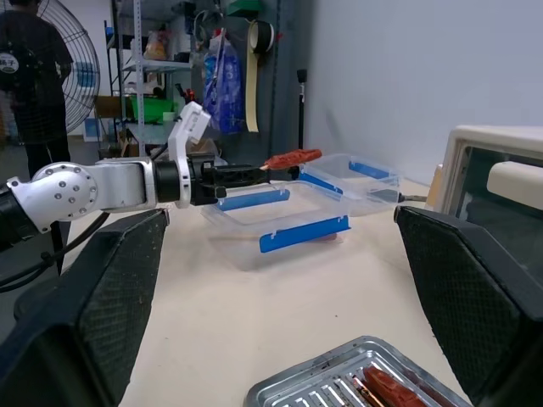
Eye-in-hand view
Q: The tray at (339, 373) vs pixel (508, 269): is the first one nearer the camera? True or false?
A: false
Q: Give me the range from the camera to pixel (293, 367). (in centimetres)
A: It's roughly 24.6 cm from the lens.
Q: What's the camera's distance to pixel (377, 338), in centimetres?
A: Looks like 27.4 cm.
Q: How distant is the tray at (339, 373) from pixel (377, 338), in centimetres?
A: 4.9 cm
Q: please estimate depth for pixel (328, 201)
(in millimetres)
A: 592 mm or so.
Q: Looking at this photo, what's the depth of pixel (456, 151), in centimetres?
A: Its depth is about 35.8 cm.
